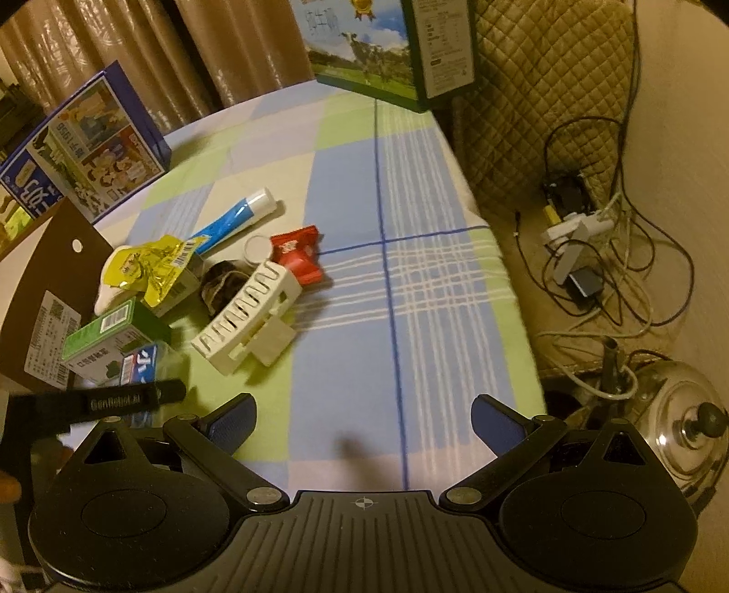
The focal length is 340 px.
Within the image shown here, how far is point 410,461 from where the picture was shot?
19.4 centimetres

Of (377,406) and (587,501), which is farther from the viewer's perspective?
(377,406)

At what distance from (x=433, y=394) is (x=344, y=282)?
0.12 meters

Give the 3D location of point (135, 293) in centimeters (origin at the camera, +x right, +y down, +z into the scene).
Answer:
(-21.2, -2.0, 26.5)

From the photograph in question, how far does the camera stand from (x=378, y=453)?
0.659ft

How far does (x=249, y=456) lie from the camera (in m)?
0.22

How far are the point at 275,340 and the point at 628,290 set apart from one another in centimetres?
65.8

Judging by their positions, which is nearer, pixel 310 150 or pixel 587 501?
pixel 587 501

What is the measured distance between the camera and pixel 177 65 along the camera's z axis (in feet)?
3.42

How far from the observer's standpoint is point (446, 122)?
54.2 cm

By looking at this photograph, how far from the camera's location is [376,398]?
0.722 feet

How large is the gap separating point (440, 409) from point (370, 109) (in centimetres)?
41.3

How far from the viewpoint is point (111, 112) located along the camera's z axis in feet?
1.12

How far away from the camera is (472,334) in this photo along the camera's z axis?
229 millimetres

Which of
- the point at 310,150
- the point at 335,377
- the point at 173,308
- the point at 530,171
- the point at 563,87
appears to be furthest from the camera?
the point at 530,171

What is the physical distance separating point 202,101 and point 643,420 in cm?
182.4

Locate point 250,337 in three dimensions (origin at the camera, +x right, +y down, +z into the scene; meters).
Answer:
(-0.082, 0.016, 0.239)

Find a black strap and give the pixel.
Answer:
(119, 402)
